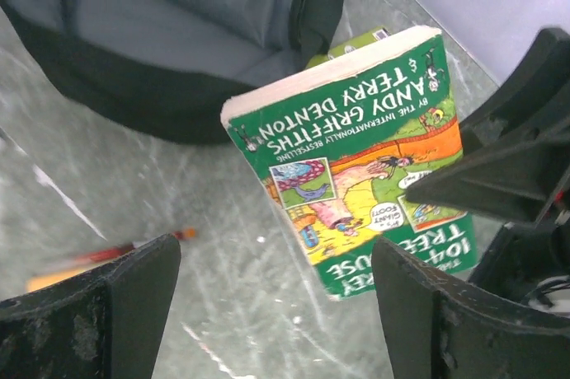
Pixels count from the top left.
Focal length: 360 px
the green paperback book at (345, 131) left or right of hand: right
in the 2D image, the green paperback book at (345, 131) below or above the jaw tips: above
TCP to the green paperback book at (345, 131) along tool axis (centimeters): 8
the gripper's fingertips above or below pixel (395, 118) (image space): below
